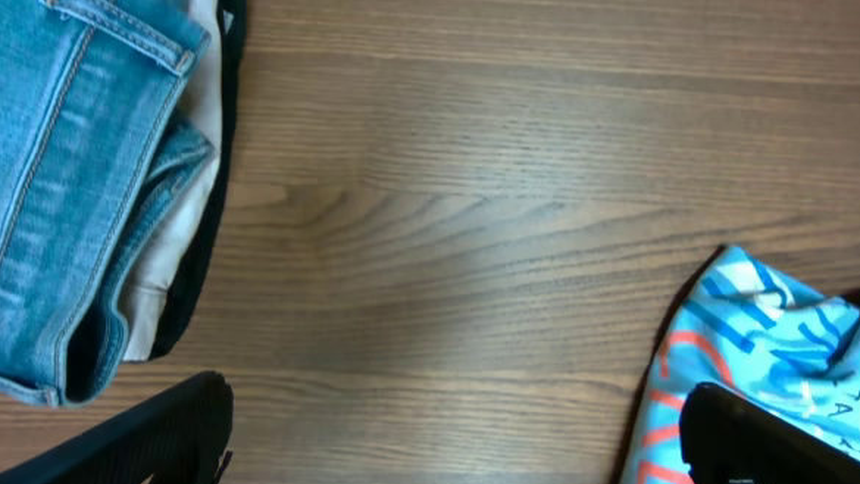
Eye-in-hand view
How far across, left or right, is the black garment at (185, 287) from the jaws? A rough figure will do.
=> 0.17 m to the left
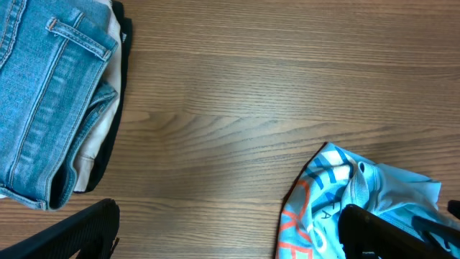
How far across, left or right, is the black garment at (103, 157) from the jaws? A rough figure will do.
=> 0.17 m to the left
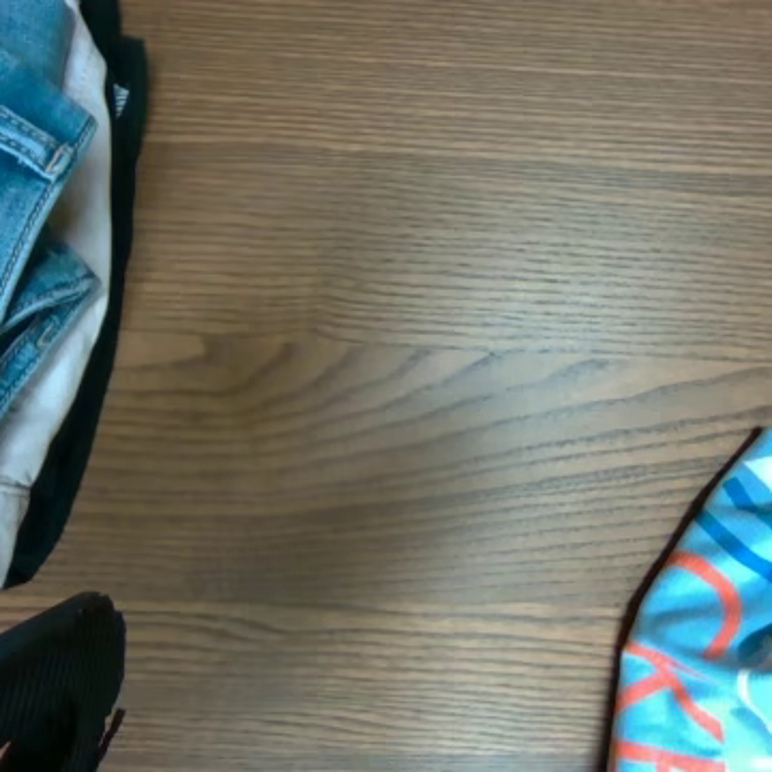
How far across, left or right, is the black garment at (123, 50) from the jaws? A rough figure will do.
=> 0.14 m to the left
